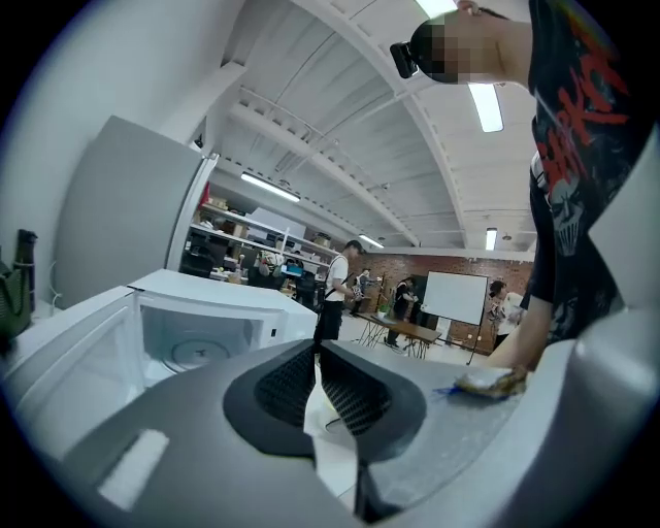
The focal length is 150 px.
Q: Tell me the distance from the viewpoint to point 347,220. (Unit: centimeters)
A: 465.0 centimeters
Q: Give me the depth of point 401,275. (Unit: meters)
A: 4.692 meters
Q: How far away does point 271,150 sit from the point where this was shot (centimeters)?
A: 220.9 centimeters
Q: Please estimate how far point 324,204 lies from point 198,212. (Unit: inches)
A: 113.8 inches
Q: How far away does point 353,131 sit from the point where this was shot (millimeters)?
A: 1621 millimeters
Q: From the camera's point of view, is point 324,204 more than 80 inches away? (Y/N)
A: Y
